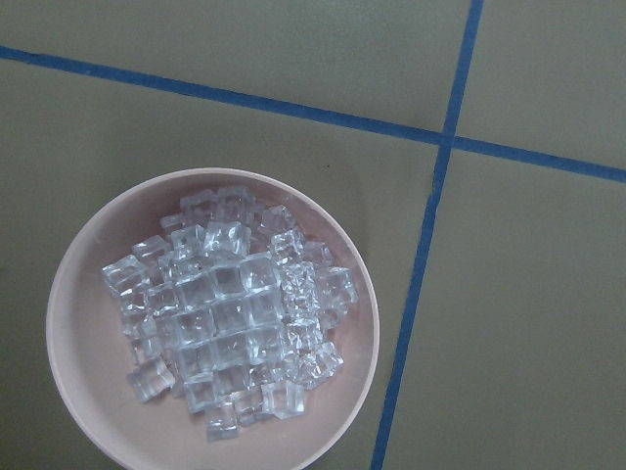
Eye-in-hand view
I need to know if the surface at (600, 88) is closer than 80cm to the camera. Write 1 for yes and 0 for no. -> 1
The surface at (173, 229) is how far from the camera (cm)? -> 32.3
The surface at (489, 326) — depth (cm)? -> 37.7
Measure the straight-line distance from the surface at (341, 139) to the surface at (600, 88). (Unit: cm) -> 21.3
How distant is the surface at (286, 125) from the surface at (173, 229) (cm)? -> 12.1
